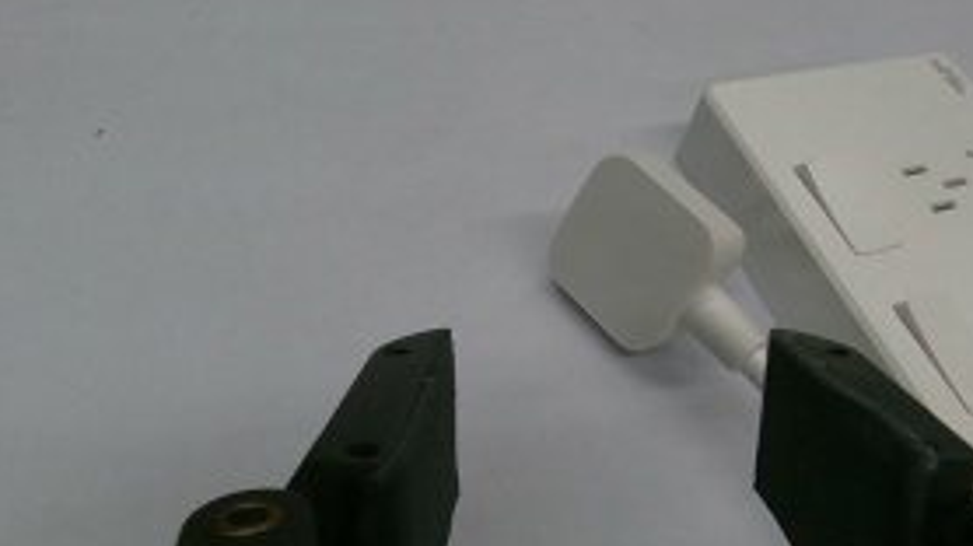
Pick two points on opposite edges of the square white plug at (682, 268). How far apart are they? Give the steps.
Physical size ≈ 3.8 cm
Edge pixels: (618, 345), (727, 217)
Size in pixels = √((727 − 618)² + (345 − 217)²) = 168 px
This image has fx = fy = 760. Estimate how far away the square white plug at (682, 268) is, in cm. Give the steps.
Depth = focal length × physical size ÷ size in pixels = 760 × 3.8 ÷ 168 = 17.2 cm
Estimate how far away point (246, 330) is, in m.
0.17
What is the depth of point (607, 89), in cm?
23.3
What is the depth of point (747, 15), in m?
0.26
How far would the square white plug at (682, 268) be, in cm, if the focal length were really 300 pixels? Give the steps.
Depth = focal length × physical size ÷ size in pixels = 300 × 3.8 ÷ 168 = 6.8 cm
